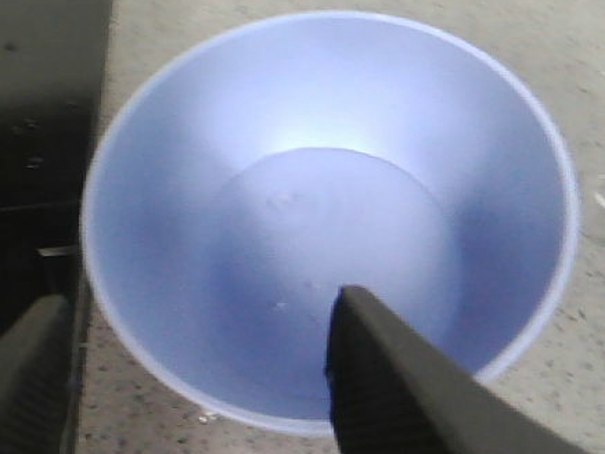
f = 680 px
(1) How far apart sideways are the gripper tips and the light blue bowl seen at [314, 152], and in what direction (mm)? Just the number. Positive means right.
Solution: 49
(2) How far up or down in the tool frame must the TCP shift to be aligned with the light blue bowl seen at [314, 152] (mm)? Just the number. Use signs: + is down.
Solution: 29
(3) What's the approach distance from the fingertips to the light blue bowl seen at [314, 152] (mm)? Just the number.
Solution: 172
